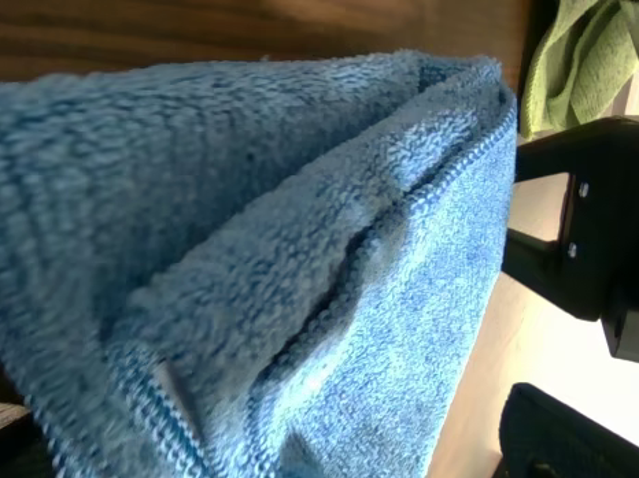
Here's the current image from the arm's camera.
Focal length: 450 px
Side of the green cloth @ <583, 66> the gripper is on (as seen in the image): left
the blue cloth @ <291, 347> is the destination; in depth from the camera, the green cloth @ <583, 66> goes closer
From the camera's view, relative to the blue cloth @ <291, 347>, the green cloth @ <583, 66> is on the right.
In image terms, the vertical direction the green cloth @ <583, 66> must move to reach the blue cloth @ <291, 347> is down.
